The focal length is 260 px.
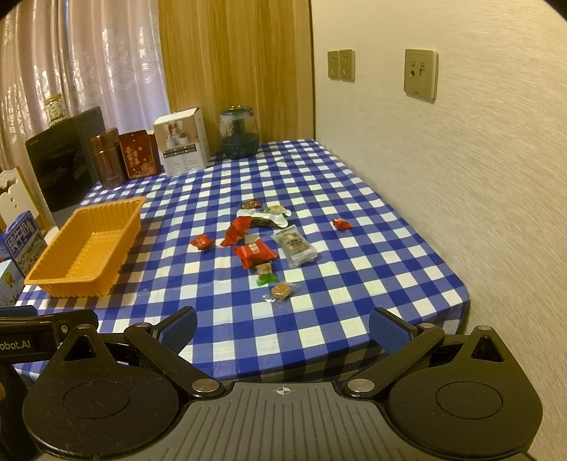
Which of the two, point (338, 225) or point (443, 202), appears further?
point (338, 225)

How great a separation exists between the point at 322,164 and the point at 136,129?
1439 millimetres

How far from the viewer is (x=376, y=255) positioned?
426 millimetres

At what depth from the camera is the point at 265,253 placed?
430 mm

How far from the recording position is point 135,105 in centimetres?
138.4

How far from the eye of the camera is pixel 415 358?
66 millimetres

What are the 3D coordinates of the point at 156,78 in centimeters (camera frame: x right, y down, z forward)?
(-79.7, -105.6, 129.2)

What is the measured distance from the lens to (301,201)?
58.3cm

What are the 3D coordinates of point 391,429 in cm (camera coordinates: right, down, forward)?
(2.3, 3.8, 4.2)

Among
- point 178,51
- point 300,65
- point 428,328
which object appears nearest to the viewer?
point 428,328

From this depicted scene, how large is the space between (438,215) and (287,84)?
702mm

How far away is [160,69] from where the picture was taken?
4.135 ft

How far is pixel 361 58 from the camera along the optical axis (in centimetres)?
49.5

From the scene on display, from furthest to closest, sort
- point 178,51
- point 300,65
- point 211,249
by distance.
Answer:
point 300,65, point 178,51, point 211,249

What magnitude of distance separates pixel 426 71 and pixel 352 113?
31.8 centimetres

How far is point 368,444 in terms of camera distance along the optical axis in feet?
0.126

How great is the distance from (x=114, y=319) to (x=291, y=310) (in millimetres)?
279

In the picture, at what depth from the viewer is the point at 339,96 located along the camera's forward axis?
26.35 inches

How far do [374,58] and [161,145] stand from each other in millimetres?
642

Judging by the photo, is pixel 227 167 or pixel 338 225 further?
pixel 227 167

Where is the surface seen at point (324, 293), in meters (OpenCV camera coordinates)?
(0.060, 0.069, 0.371)

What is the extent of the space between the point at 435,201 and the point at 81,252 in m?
0.745

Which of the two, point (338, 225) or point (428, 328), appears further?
point (338, 225)
